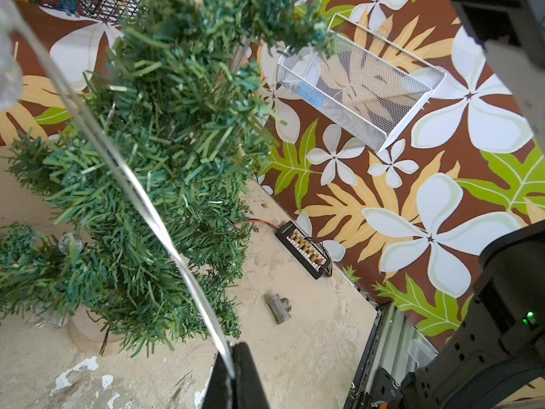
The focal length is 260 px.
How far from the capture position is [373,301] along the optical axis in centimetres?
77.0

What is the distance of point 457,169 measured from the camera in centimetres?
58.4

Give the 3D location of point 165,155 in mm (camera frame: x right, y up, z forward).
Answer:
(-61, 26, 141)

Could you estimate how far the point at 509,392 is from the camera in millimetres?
299

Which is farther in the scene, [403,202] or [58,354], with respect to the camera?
[403,202]

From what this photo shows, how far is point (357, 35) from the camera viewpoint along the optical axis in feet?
1.980

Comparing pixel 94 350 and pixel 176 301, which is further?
pixel 94 350

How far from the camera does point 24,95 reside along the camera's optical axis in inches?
15.60

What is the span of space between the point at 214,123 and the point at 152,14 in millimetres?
51

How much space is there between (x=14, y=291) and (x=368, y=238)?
0.707 meters

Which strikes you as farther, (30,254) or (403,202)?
(403,202)

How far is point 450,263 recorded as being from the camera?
0.639 metres

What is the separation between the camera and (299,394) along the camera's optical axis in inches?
17.09

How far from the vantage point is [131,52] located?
12.1 cm

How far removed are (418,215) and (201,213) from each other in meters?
0.573

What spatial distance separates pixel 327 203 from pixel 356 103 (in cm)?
24.6

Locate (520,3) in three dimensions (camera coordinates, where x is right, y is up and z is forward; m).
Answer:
(0.093, 0.072, 0.117)

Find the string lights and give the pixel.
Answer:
(143, 200)
